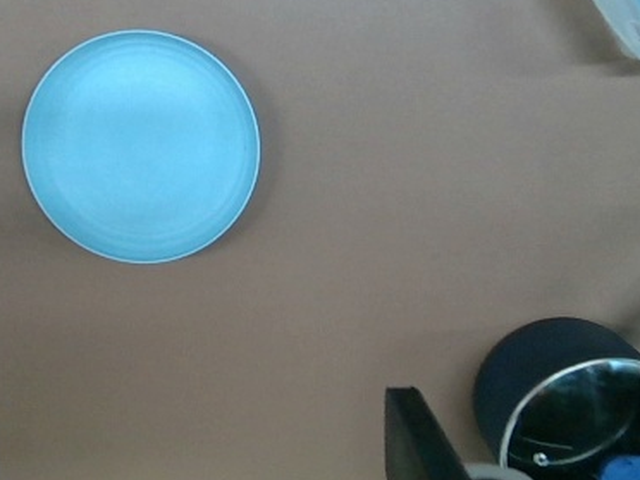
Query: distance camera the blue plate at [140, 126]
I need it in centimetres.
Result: 57.0 centimetres.
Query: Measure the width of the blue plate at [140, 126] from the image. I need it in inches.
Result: 7.9 inches.
